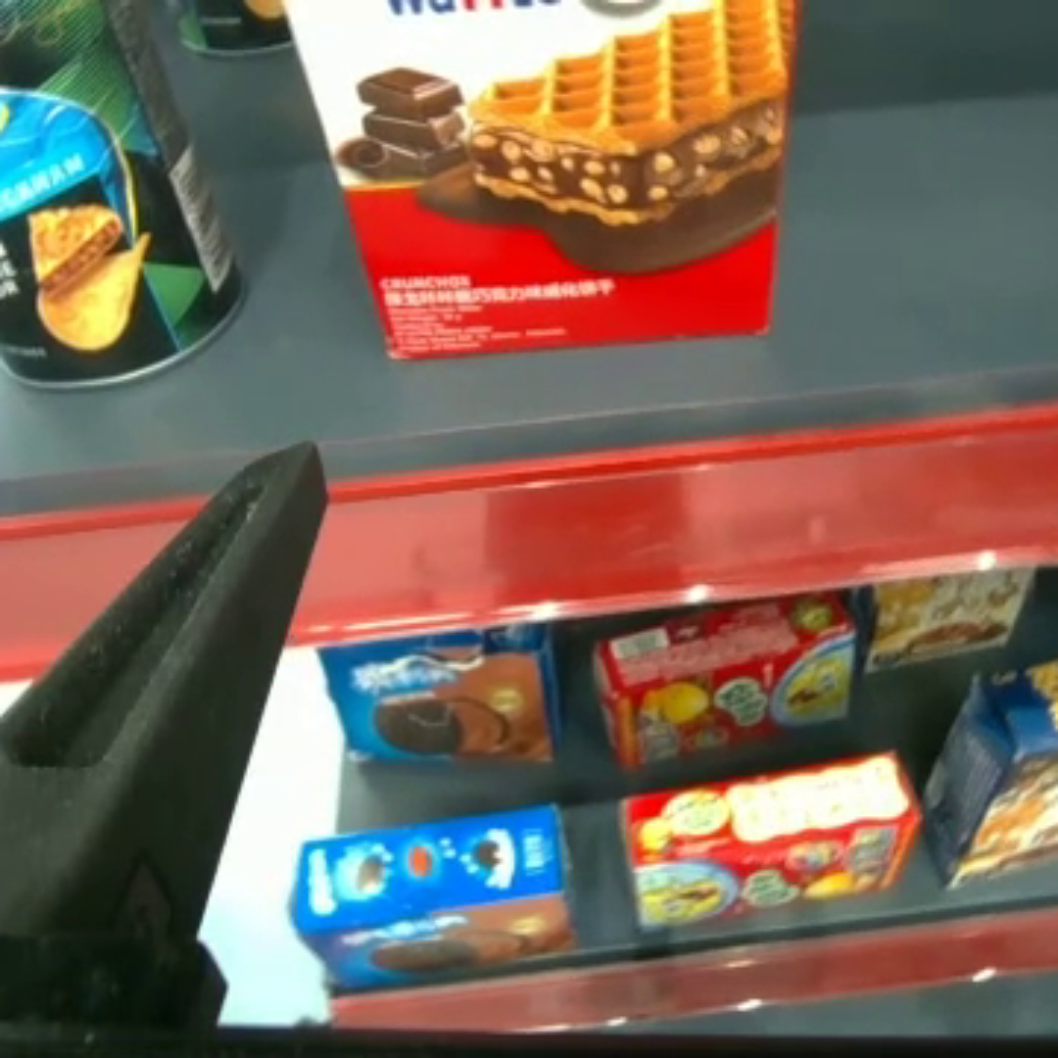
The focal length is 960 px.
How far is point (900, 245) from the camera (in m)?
0.259
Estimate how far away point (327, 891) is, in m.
0.460
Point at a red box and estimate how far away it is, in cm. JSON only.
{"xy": [753, 841], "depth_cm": 48.0}
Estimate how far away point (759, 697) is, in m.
0.575
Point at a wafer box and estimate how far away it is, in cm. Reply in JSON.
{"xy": [556, 130], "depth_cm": 19.2}
